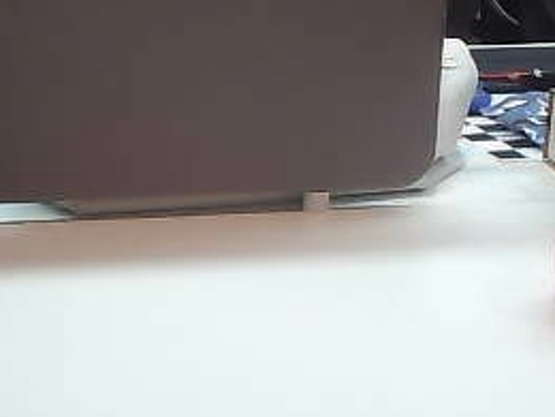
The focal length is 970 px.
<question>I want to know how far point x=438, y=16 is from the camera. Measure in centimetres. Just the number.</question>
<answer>79.9</answer>
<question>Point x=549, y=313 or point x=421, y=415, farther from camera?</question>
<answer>point x=549, y=313</answer>
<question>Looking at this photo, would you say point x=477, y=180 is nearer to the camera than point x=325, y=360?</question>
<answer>no</answer>
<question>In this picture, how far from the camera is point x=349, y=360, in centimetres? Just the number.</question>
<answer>61.2</answer>
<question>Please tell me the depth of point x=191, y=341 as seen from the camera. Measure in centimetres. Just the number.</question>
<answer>62.6</answer>
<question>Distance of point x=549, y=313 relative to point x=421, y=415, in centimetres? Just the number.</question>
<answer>16.9</answer>
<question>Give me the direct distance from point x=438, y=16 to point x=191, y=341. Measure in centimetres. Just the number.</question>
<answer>35.1</answer>
